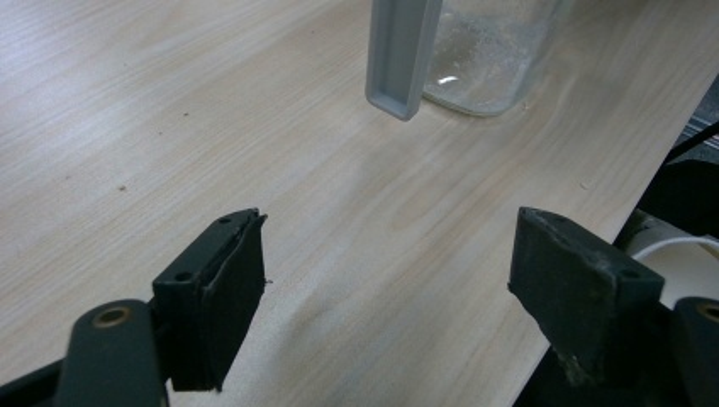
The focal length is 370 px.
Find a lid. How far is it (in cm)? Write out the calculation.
Position in the image: (402, 51)
Edge pixels: (368, 55), (428, 61)
Apparent size = √((428 − 368)² + (61 − 55)²) = 60 px
True size ≈ 2.1 cm
Depth = focal length × true size ÷ apparent size = 370 × 2.1 ÷ 60 = 12.9 cm
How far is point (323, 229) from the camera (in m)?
0.14
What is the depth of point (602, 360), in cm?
6.7
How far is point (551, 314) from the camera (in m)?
0.08
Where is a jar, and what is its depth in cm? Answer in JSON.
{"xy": [494, 51], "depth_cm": 20.1}
